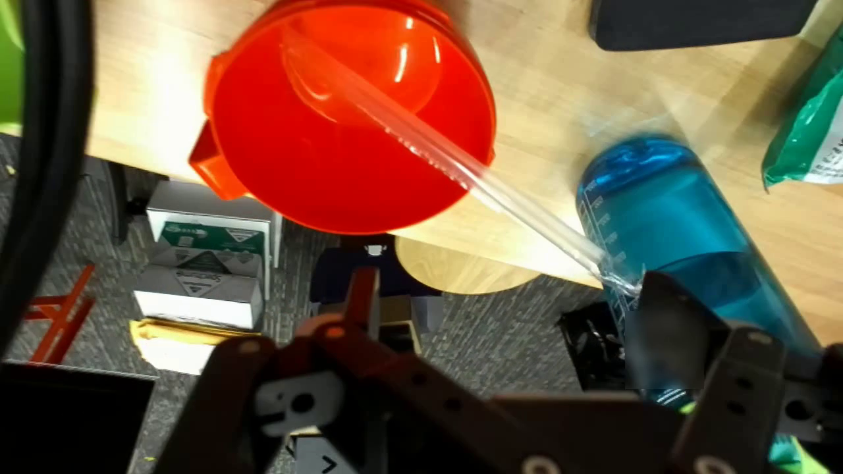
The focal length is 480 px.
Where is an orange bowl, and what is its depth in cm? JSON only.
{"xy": [316, 177], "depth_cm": 29.6}
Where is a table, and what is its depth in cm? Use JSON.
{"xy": [539, 79], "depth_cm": 30.7}
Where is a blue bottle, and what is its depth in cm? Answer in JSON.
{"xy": [691, 203], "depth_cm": 29.9}
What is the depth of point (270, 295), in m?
2.119
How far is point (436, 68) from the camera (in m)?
0.299
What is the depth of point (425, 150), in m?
0.256
